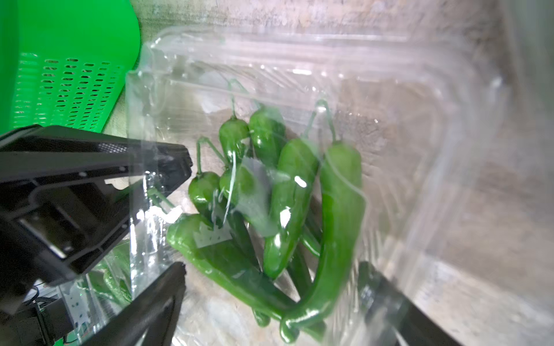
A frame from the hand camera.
**What translation, sideways and vertical only, points the jaws at the container at (416, 100)?
1) left: 7.2 centimeters and up: 7.2 centimeters 2) left: 7.2 centimeters and down: 7.2 centimeters 3) right: 7.2 centimeters and up: 7.2 centimeters 4) right: 7.2 centimeters and down: 7.2 centimeters**
3)

**Find the gripper displacement, left-right and up-down in the camera view, that aligns it with the green basket at (70, 59).
1) right: 16.4 centimeters and up: 9.0 centimeters 2) right: 16.4 centimeters and down: 9.0 centimeters 3) left: 16.4 centimeters and down: 9.0 centimeters 4) left: 16.4 centimeters and up: 9.0 centimeters**
4)

**Tell me the along-axis distance from the gripper's tips to the green basket at (70, 59).
1) 6.5 centimeters 2) 11.2 centimeters 3) 3.8 centimeters**
2)

